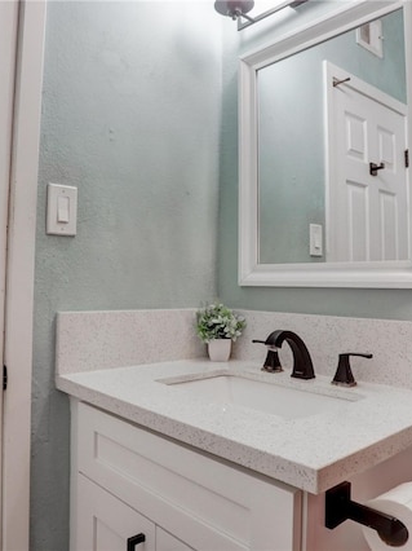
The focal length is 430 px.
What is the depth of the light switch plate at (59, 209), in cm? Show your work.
Edge pixels: (62, 184), (60, 235)
Physical size ≈ 12.8 cm
Size in pixels = √((62 − 60)² + (235 − 184)²) = 51 px
Distance = focal length × physical size ÷ size in pixels = 430 × 12.8 ÷ 51 = 107.9 cm
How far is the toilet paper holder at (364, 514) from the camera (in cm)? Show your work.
Edge pixels: (324, 504), (407, 527)
Physical size ≈ 12.2 cm
Size in pixels = √((407 − 324)² + (527 − 504)²) = 86 px
Distance = focal length × physical size ÷ size in pixels = 430 × 12.2 ÷ 86 = 61.0 cm
